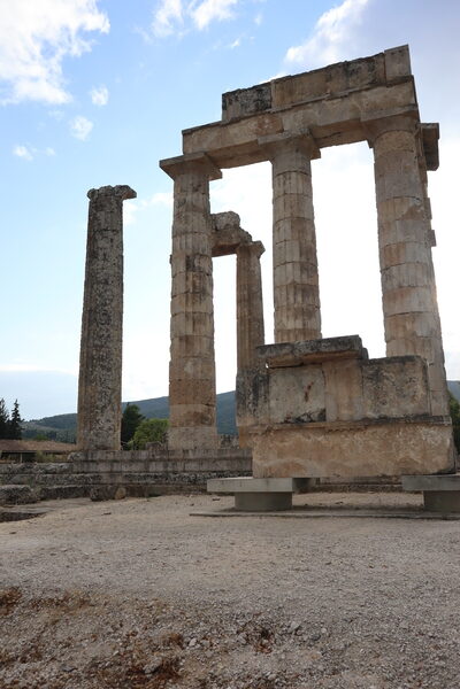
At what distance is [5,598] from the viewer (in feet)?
13.0

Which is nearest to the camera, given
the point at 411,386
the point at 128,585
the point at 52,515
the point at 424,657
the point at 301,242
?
the point at 424,657

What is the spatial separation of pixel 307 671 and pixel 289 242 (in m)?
13.5

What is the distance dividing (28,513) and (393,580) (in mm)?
6619

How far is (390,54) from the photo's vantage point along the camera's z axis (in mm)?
15344

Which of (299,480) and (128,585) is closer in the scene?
(128,585)

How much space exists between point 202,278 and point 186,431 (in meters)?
4.34

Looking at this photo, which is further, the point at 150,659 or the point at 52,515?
the point at 52,515

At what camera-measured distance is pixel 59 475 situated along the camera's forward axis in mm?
13562

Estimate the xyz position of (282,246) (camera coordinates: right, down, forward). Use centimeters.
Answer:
(140, -263, 1559)

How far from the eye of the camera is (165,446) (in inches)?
902

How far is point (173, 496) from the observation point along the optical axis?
11.1 metres

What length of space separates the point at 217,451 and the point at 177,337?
4.29 meters

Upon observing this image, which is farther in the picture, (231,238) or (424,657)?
(231,238)

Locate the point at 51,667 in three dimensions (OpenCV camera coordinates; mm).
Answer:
(-968, 1752, 3156)

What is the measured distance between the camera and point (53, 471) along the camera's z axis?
14172 millimetres

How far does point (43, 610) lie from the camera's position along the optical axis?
12.3 feet

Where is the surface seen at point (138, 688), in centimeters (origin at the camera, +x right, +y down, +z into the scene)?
(-45, 170, 288)

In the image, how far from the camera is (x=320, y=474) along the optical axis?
23.6 feet

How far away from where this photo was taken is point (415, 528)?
5543 mm

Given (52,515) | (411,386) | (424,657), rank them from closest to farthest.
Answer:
(424,657) < (411,386) < (52,515)

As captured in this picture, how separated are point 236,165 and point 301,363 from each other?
11547 millimetres

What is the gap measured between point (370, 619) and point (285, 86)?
1597 cm
